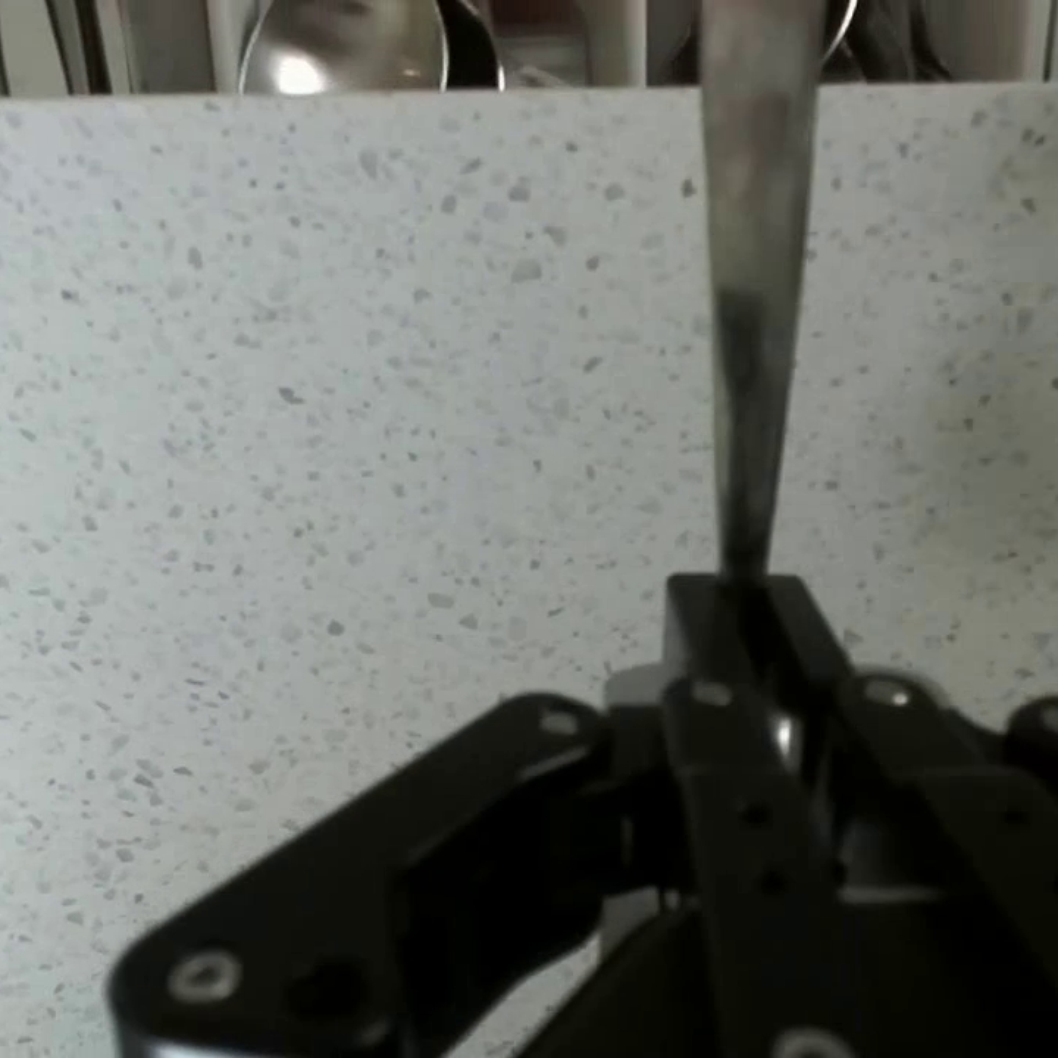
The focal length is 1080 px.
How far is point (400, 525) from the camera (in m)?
0.227
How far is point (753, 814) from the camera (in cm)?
9.8
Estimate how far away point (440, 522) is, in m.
0.228
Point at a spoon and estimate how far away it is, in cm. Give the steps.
Position in the image: (332, 46)
Endpoints: (247, 47), (445, 47)
Size in the image = 445 - 247 = 198 px
Real size: about 5.5 cm
Depth = focal length * real size / size in the image = 1080 * 5.5 / 198 = 30.0 cm
